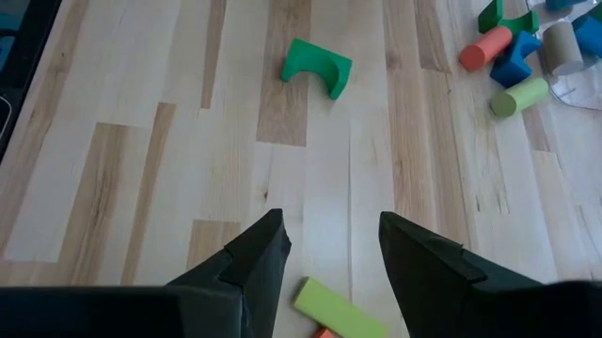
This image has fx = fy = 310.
Input: Gripper's trailing side when heading for the lime-green bar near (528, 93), camera view: right or left? Answer in JSON.
Output: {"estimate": "left"}
Input: If a robot used the small green block near (310, 57)'s position as its estimate of where the lime-green bar is, which way would that estimate be off in the image, right or left? Answer in JSON.
Output: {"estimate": "left"}
